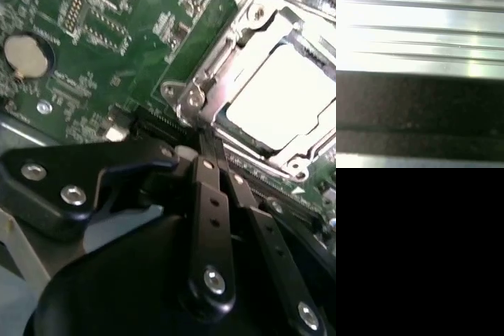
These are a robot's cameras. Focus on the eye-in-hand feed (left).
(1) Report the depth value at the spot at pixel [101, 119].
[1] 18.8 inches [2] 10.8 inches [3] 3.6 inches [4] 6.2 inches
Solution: [4] 6.2 inches
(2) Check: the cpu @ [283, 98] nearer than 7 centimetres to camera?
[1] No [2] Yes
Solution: [1] No
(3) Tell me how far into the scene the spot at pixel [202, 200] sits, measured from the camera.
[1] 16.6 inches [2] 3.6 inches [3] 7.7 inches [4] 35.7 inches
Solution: [2] 3.6 inches
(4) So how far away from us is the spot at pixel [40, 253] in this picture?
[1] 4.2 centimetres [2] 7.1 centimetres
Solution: [2] 7.1 centimetres
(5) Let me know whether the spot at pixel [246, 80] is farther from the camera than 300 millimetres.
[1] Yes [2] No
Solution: [2] No
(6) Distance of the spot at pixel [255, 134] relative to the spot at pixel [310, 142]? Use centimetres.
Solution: 3.2 centimetres
